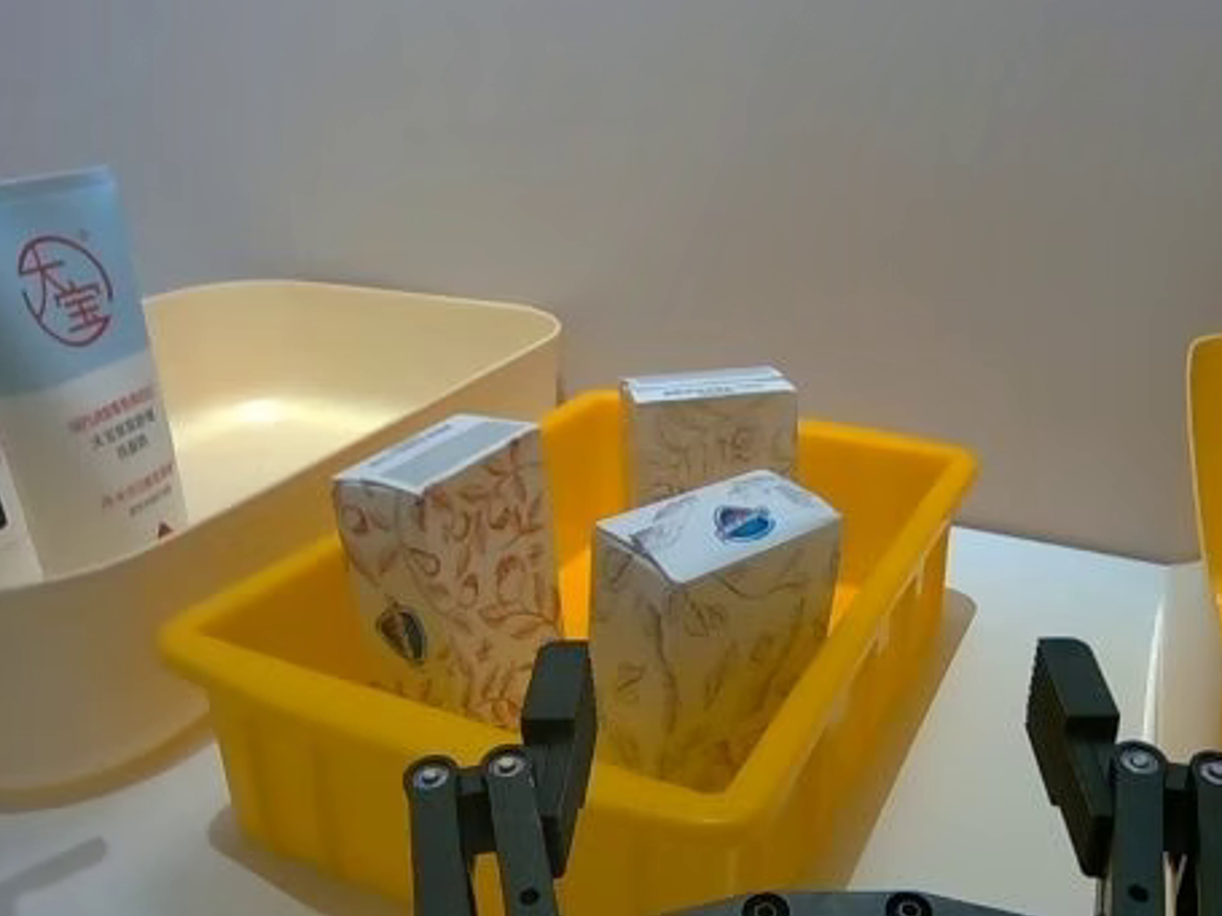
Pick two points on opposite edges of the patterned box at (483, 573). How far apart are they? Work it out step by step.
Real size ≈ 6.5 cm
Edges: (357, 593), (553, 562)
Size in the image = sqrt((553 - 357)^2 + (593 - 562)^2) = 198 px
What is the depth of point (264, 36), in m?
0.592
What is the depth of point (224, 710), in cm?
28.6
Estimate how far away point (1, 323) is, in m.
0.343
